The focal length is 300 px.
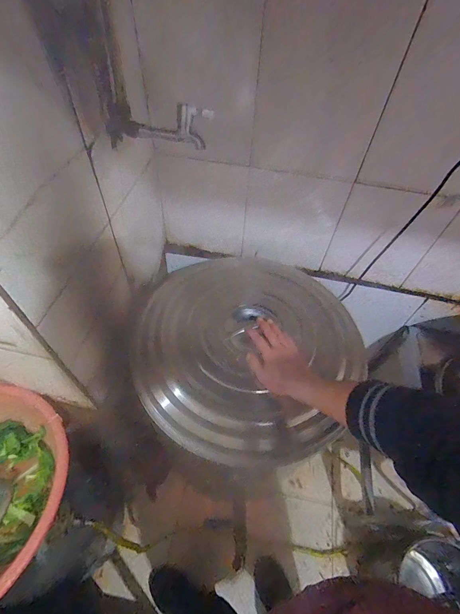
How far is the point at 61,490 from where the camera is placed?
53.7cm

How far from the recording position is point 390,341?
3.066 ft

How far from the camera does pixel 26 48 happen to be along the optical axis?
13.11 inches

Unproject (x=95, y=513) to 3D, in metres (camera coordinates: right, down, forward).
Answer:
(-0.479, 0.738, 1.065)

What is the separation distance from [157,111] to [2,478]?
0.850 metres

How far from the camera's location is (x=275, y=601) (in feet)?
3.292

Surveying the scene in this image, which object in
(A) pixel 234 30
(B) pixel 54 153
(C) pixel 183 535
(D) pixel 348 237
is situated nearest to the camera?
(B) pixel 54 153

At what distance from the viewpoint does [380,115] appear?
58.5 centimetres

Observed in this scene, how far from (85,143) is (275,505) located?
4.292 ft

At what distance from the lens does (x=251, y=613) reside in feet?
3.235

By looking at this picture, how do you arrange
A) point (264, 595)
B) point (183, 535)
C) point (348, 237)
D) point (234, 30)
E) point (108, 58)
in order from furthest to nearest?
point (183, 535) > point (264, 595) > point (348, 237) > point (234, 30) > point (108, 58)

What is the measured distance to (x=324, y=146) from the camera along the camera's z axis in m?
0.697

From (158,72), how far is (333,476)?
145.4 centimetres

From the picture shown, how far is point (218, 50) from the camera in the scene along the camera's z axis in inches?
22.18

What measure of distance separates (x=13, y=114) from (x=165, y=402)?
1.590 ft

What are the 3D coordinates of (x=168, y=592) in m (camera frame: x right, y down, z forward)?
(-0.212, 0.974, 1.019)

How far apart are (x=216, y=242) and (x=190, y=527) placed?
105.9 centimetres

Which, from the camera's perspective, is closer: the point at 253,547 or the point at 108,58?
the point at 108,58

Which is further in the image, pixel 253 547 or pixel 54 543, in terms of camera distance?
pixel 253 547

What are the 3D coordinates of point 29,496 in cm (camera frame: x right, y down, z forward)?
(-41.3, 38.9, 61.4)

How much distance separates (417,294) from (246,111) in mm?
680

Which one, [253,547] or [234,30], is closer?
[234,30]

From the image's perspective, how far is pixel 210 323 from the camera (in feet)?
2.238
